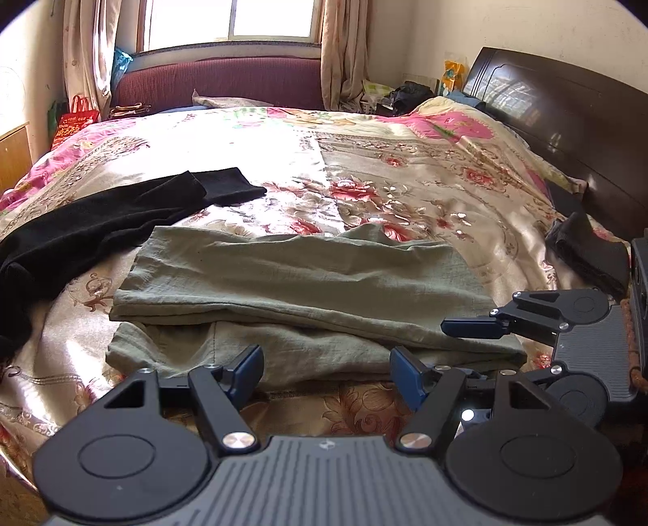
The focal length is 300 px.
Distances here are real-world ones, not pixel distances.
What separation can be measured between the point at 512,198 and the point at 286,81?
5.994ft

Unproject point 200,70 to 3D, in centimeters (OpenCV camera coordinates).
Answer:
(-88.5, -148.1, 159.5)

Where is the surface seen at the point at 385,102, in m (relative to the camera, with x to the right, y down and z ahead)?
(0.391, -1.201, 1.745)

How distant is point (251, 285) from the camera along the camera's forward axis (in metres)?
0.279

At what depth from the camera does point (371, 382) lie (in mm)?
213

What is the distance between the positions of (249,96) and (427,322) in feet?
6.989

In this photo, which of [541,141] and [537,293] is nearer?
[537,293]

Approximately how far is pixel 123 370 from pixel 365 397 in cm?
17.5

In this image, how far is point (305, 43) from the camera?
177.3cm

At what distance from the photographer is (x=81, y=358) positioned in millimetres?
196

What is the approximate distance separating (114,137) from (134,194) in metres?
0.626

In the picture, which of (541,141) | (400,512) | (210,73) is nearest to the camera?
(400,512)

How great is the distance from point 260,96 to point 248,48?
0.443 metres

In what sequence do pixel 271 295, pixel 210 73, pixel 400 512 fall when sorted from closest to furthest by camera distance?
pixel 400 512 < pixel 271 295 < pixel 210 73

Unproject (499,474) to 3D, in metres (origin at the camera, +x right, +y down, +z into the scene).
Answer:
(0.034, 0.038, 0.044)

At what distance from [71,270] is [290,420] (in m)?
0.307

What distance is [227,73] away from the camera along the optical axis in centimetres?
166.3

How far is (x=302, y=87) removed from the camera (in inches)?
73.16

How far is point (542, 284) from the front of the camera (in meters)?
0.388

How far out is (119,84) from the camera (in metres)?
1.423

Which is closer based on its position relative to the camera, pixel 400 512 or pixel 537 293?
pixel 400 512

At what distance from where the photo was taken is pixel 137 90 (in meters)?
1.497

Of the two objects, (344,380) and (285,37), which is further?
(285,37)
